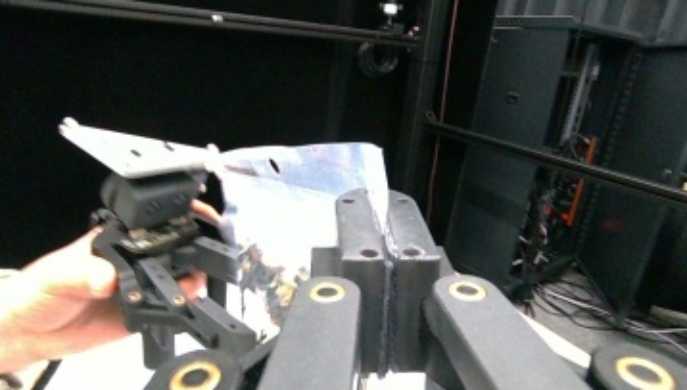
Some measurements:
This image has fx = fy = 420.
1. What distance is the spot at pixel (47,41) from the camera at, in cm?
94.0 cm
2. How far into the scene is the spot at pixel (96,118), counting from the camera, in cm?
105.7 cm
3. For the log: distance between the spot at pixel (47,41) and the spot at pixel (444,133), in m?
1.218 m
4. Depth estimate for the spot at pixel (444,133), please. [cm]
154.1 cm
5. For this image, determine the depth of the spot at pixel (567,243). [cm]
210.3 cm
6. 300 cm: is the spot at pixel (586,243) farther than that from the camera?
No
